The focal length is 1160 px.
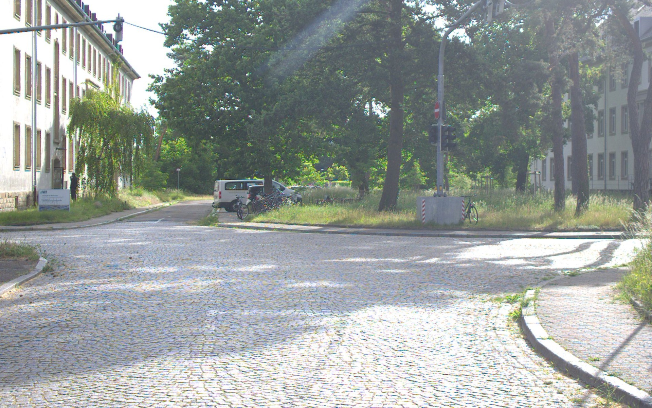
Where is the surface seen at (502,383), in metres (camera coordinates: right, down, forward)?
(1.45, 1.48, 9.46)

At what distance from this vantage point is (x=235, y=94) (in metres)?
55.9

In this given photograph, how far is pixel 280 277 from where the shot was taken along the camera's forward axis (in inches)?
740

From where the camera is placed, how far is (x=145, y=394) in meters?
8.42

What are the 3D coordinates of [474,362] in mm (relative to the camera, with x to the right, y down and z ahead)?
(1366, 1467, 10553)

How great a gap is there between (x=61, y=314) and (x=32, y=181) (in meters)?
43.1

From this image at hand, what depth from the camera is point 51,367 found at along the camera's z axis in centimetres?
982

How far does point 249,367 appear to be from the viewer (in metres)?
9.61

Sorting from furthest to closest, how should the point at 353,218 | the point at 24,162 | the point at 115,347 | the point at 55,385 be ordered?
1. the point at 24,162
2. the point at 353,218
3. the point at 115,347
4. the point at 55,385

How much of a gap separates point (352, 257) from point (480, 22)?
16.5 m

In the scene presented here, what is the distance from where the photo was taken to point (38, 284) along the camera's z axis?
18.2m

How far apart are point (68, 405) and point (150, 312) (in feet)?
19.1

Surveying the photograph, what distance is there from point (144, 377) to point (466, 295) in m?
8.21

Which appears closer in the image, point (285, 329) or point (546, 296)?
point (285, 329)

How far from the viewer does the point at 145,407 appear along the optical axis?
798 cm

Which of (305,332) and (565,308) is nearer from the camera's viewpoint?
(305,332)

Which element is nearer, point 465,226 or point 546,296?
point 546,296

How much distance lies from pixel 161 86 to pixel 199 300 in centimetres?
4599

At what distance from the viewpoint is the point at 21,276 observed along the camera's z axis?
1870 cm

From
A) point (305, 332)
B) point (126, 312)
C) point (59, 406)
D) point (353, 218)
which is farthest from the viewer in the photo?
point (353, 218)

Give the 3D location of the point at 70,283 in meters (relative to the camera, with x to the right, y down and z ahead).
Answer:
(-3.91, 1.28, 17.94)

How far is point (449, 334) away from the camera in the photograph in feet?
41.1

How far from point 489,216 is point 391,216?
5487 mm
